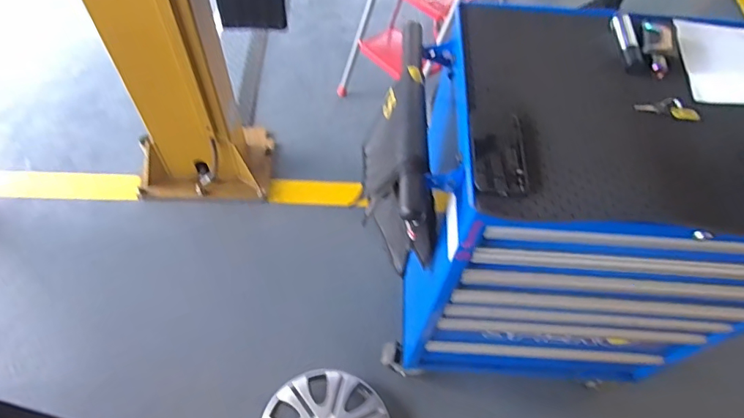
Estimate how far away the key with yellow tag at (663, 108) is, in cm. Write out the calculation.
Edge pixels: (634, 104), (700, 119)
Physical size: about 10.7 cm
Size in pixels = sqrt((700 - 634)^2 + (119 - 104)^2) = 68 px
Focal length: about 470 px
Depth = focal length * physical size / size in pixels = 470 * 10.7 / 68 = 74.0 cm
